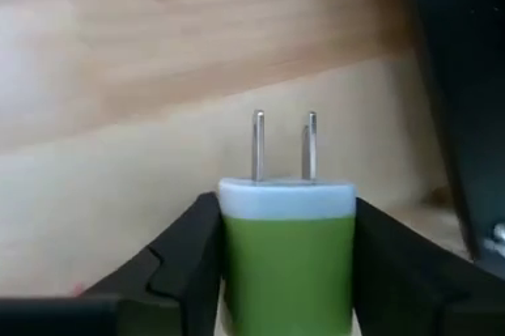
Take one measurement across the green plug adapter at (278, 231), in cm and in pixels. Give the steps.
Real size ~ 2.8 cm
Edge pixels: (225, 231), (355, 231)
Size in pixels = 355 - 225 = 130 px
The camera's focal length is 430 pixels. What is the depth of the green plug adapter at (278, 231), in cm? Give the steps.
Depth = focal length * real size / size in pixels = 430 * 2.8 / 130 = 9.3 cm
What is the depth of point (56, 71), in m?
0.107
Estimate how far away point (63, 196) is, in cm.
10.6
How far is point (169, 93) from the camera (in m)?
0.115
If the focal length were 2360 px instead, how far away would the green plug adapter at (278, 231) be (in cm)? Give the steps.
Depth = focal length * real size / size in pixels = 2360 * 2.8 / 130 = 50.8 cm
